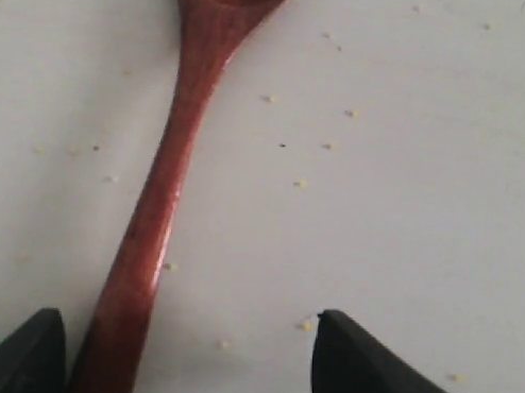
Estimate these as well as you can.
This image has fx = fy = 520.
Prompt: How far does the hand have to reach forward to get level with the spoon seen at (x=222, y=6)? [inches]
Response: 2.3 in.

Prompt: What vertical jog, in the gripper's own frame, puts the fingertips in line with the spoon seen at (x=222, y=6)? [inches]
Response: Up 2.9 in.

